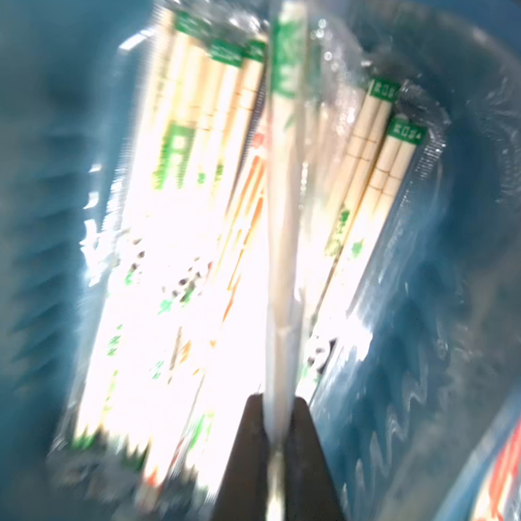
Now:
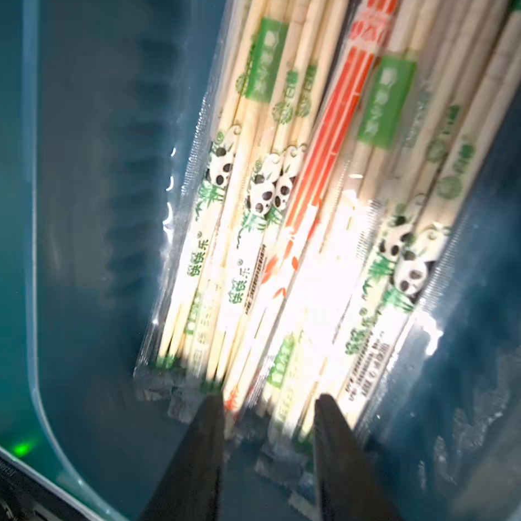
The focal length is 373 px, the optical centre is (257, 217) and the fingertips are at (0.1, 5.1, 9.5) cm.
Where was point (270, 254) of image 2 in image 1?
[187, 335]
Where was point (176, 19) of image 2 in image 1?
[83, 111]
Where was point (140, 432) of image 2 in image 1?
[60, 518]
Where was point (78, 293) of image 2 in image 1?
out of view
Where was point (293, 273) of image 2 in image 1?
[210, 353]
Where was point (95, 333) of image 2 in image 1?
[4, 422]
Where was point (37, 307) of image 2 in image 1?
out of view
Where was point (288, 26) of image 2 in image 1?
[195, 131]
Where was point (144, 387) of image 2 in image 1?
[63, 468]
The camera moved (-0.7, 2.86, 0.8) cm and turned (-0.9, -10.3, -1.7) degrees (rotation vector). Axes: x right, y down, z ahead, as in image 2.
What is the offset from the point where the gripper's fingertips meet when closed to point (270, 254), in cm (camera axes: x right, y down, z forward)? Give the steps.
In image 1: (187, 335)
Lens distortion: small
With the camera's turn undone = (187, 335) rotated by (0.9, 10.3, 1.7) degrees = (252, 325)
Shift in y = 325 − 254 = 71 px
Pixels from centre = 325 − 217 = 108 px
Depth = (focal length × move down − pixels from centre × move ahead) / shift = (373 × 2.86 − 108 × 0.8) / 71 = (1066.78 − 86.4) / 71 = 980.38 / 71 = 13.8 cm
Right of the camera = (x − centre x) × depth / focal length = (270 − 257) × 13.8 / 373 = 0.5 cm
Down from the camera = (y − centre y) × depth / focal length = (254 − 217) × 13.8 / 373 = 1.4 cm
Offset = (right, down, depth) − fingertips = (0.5, 1.4, 13.8) − (0.1, 5.1, 9.5) = (0.4, -3.7, 4.3) cm
Is that point where the fingertips would close? no
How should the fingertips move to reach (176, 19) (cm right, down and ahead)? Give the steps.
In image 1: (83, 111)
Lens distortion: small
With the camera's turn undone = (83, 111) rotated by (0.9, 10.3, 1.7) degrees = (162, 108)
Shift in y = 108 − 19 = 89 px
Pixels from centre = 108 − 217 = -109 px
Depth = (focal length × move down − pixels from centre × move ahead) / shift = (373 × 2.86 − (-109) × 0.8) / 89 = (1066.78 − (-87.2)) / 89 = 1153.98 / 89 = 13.0 cm
Right of the camera ≈ -2.8 cm
Down from the camera ≈ -6.4 cm
Offset = (right, down, depth) − fingertips = (-2.8, -6.4, 13.0) − (0.1, 5.1, 9.5) = (-2.9, -11.5, 3.5) cm
Is that point where the fingertips would close? no
